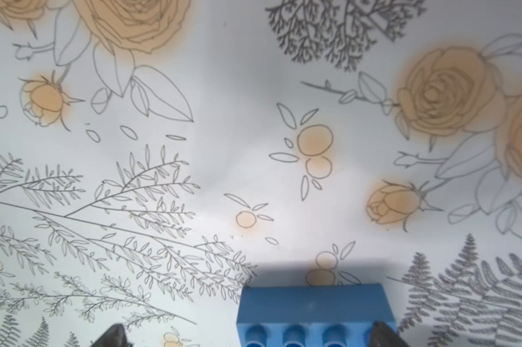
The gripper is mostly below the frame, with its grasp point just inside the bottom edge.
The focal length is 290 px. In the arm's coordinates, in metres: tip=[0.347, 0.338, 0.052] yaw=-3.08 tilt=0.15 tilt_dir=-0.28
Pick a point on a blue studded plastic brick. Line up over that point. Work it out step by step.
Blue studded plastic brick: pixel (304, 328)
Going straight down, the gripper lands at: (257, 262)
Offset right in the image ≈ 0.020 m
Offset up in the image ≈ -0.013 m
Image right, in the arm's axes = (cos(yaw), sin(yaw)) = (cos(-3.08), sin(-3.08)) = (-0.998, -0.062)
Image up, in the arm's axes = (-sin(yaw), cos(yaw)) = (0.062, -0.998)
Move = offset right * image right + offset up * image up = 0.020 * (-0.998, -0.062) + (-0.013) * (0.062, -0.998) = (-0.021, 0.012) m
Target = tip + move = (0.347, 0.338) + (-0.021, 0.012) = (0.326, 0.350) m
Distance to move = sqrt((-0.021)^2 + 0.012^2) = 0.024 m
Lined up to begin with (within 0.02 m)? 0.024 >= 0.02, so no
